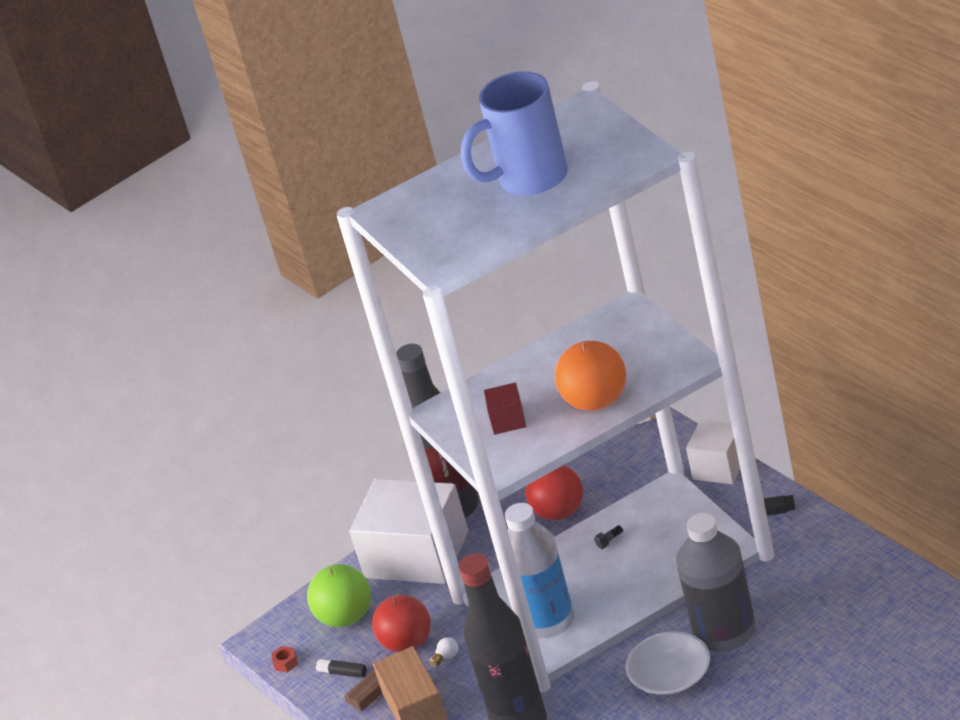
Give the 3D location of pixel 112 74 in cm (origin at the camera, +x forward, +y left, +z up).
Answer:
(525.0, 68.6, 53.3)

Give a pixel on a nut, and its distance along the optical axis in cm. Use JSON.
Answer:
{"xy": [282, 655], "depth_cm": 311.0}

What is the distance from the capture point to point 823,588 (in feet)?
9.915

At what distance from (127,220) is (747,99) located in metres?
2.193

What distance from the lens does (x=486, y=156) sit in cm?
282.0

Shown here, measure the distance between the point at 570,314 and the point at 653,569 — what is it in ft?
5.583

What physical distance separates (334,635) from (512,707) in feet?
0.972

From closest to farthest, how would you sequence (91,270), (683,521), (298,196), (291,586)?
(683,521) → (291,586) → (298,196) → (91,270)

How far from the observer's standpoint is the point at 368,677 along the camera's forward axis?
304.3cm

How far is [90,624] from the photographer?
14.449ft

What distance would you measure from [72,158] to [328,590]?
2.341 m

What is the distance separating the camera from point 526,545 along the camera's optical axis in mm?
2964

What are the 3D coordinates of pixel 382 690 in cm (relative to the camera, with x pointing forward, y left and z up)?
(302.3, 10.5, -35.5)

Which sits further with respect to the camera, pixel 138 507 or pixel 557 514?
pixel 138 507

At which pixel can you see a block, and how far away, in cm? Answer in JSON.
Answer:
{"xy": [409, 687], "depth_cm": 296.6}

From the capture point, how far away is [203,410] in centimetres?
476.5

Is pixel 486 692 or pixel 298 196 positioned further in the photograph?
pixel 298 196

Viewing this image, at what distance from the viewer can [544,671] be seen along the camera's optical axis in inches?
117.17

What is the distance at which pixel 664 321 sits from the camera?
2.986m
